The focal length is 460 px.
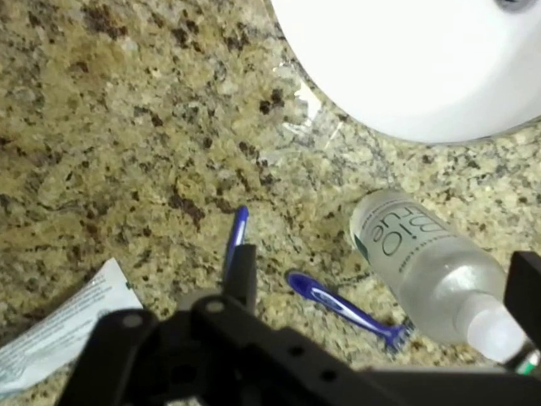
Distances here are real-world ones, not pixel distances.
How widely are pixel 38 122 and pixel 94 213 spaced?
0.070 metres

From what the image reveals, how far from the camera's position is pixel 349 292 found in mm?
390

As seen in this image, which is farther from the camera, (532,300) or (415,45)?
(415,45)

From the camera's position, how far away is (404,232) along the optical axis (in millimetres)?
290

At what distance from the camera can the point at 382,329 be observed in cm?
38.6

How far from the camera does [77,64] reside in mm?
309

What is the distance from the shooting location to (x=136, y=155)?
13.06 inches

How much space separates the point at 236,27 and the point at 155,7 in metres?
0.052

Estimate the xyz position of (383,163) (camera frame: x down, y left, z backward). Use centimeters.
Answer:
(-3.0, -8.8, -35.6)

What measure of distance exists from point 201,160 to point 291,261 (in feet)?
0.355

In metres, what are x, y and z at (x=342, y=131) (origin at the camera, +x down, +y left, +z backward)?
(-0.054, -0.054, -0.344)

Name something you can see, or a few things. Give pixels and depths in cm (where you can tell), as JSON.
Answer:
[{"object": "broad-headed blue-and-white plastic handle", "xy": [338, 305], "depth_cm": 37.7}, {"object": "crumpled white tube", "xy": [42, 342], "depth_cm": 34.2}, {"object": "upright clear plastic bottle", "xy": [420, 257]}, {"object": "toothbrush", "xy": [236, 237]}]

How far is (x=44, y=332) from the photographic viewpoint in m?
0.341

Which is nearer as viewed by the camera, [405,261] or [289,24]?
[405,261]

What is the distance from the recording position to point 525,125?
14.57 inches

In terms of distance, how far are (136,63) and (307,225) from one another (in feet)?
0.554

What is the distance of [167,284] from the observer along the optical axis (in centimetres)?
36.6

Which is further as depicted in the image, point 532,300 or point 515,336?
point 515,336
